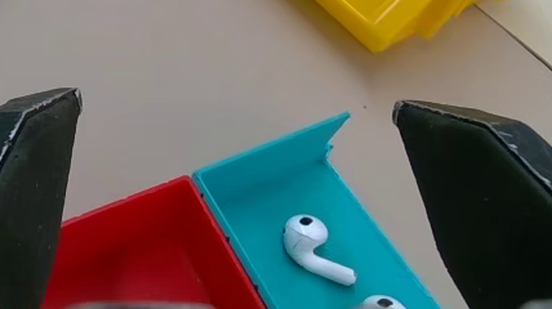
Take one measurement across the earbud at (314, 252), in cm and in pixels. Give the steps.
Actual size ≈ 2.5 cm
Edges: (292, 218), (332, 280)
Apparent size = sqrt((332 - 292)^2 + (280 - 218)^2) = 74 px
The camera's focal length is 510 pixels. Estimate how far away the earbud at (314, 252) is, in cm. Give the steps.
Depth = focal length * actual size / apparent size = 510 * 2.5 / 74 = 17.2 cm
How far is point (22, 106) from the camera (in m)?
0.078
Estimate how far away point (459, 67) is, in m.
0.281
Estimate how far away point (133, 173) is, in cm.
19.2
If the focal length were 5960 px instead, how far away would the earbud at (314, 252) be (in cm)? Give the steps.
Depth = focal length * actual size / apparent size = 5960 * 2.5 / 74 = 201.4 cm
